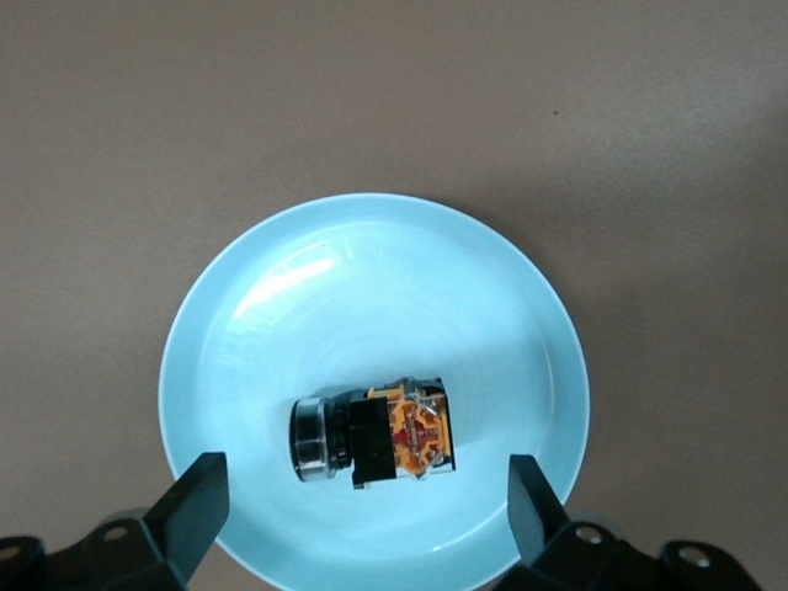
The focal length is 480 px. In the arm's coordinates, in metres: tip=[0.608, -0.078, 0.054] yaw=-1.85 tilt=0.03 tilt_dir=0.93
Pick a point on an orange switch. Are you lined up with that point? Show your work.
Orange switch: pixel (376, 437)
Spot straight below the gripper: (374, 448)
Offset right in the picture ~ 0.001 m
Offset up in the picture ~ 0.004 m
Picture right, in the arm's axes = (cos(yaw), sin(yaw)) = (cos(-1.85), sin(-1.85)) = (-0.276, -0.961)
Picture up, in the arm's axes = (-sin(yaw), cos(yaw)) = (0.961, -0.276)
Move = offset right * picture right + offset up * picture up = 0.001 * (-0.276, -0.961) + 0.004 * (0.961, -0.276) = (0.004, -0.002) m
Target = tip + move = (0.608, -0.078) + (0.004, -0.002) = (0.612, -0.080) m
Length of the move = sqrt(0.004**2 + (-0.002)**2) = 0.004 m
Lined up (within 0.02 m)? 0.004 < 0.02, so yes
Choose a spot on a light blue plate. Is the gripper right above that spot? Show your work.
Light blue plate: pixel (369, 285)
Spot straight below the gripper: (374, 448)
Offset right in the picture ~ -0.002 m
Offset up in the picture ~ 0.066 m
Picture right, in the arm's axes = (cos(yaw), sin(yaw)) = (cos(-1.85), sin(-1.85)) = (-0.276, -0.961)
Picture up, in the arm's axes = (-sin(yaw), cos(yaw)) = (0.961, -0.276)
Move = offset right * picture right + offset up * picture up = -0.002 * (-0.276, -0.961) + 0.066 * (0.961, -0.276) = (0.064, -0.016) m
Target = tip + move = (0.608, -0.078) + (0.064, -0.016) = (0.672, -0.094) m
Length of the move = sqrt(0.064**2 + (-0.016)**2) = 0.066 m
Lined up (within 0.02 m)? 0.066 >= 0.02, so no
